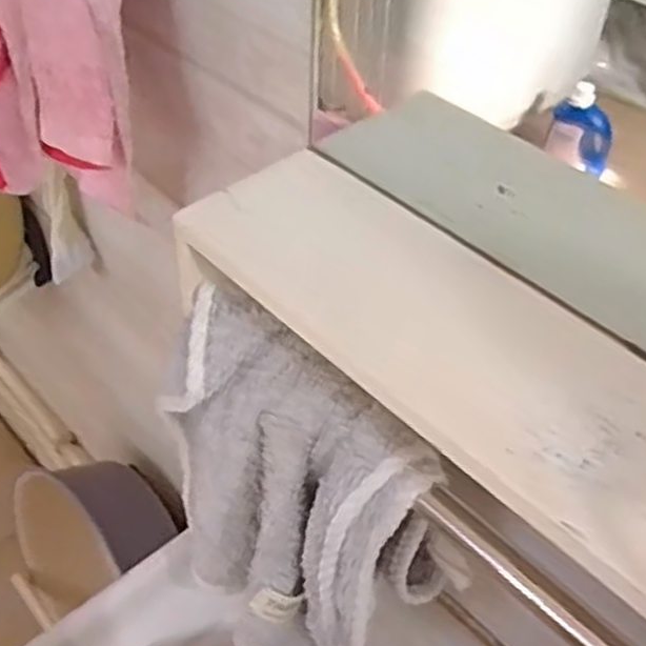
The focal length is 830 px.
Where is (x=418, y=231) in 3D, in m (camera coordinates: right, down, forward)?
(0.046, -0.044, 0.411)

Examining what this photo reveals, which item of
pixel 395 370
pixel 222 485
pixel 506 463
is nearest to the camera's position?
pixel 506 463

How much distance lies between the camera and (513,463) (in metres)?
0.325

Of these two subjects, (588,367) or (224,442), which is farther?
(224,442)

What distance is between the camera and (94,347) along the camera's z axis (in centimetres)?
115.2

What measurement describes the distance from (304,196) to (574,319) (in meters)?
0.148

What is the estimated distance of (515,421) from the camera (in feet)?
1.114

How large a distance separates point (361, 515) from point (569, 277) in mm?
150

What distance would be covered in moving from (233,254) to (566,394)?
0.167 metres

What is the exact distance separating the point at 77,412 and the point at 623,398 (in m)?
1.060

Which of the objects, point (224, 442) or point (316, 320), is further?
point (224, 442)

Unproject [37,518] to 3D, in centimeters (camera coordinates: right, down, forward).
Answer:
(-37.0, 25.3, 105.9)

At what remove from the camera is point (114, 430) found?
1235 mm

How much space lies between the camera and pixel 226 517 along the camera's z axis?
1.676 ft

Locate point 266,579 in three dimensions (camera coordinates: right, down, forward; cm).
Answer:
(-3.3, 14.9, 48.4)

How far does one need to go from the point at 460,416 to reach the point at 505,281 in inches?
3.21

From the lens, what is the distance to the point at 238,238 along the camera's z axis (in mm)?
414

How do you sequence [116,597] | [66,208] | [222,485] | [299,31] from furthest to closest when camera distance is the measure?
[66,208]
[116,597]
[222,485]
[299,31]

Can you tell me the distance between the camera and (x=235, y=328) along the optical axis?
0.443 m

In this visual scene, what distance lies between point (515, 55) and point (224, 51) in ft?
6.607

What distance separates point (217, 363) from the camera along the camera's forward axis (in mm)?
436

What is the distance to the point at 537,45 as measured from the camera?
2.389 m
